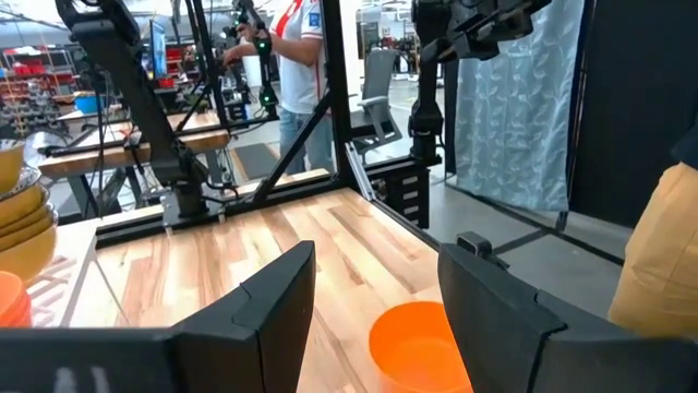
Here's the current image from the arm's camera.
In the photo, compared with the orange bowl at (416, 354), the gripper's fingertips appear higher.
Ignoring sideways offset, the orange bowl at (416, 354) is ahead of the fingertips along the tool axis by 20.4 centimetres.
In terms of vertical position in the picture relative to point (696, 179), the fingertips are further down.
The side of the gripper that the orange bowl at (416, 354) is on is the right.
